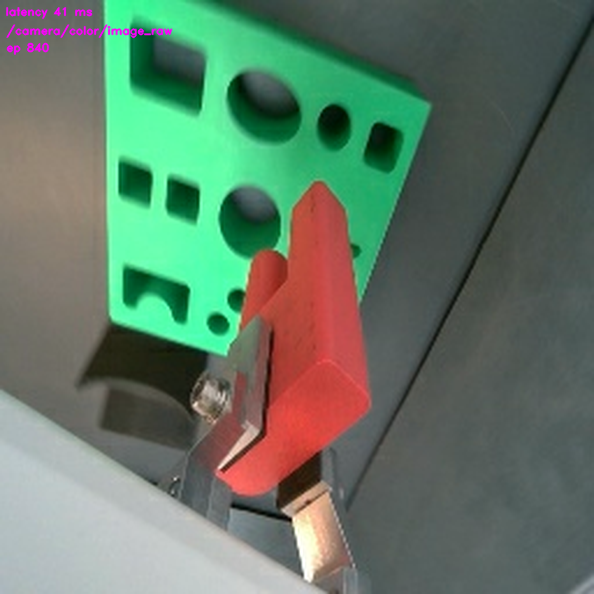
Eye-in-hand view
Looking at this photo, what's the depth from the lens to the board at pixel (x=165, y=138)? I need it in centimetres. around 27.7 centimeters
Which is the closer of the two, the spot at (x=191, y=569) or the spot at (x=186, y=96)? the spot at (x=191, y=569)
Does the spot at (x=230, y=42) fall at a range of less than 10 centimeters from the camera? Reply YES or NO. NO
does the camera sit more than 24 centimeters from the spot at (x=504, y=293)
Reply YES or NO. YES
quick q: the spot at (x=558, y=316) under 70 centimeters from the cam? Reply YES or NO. YES
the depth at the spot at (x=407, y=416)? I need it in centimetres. around 47.3 centimeters
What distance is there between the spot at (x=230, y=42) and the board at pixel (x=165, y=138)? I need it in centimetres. around 7.4 centimeters
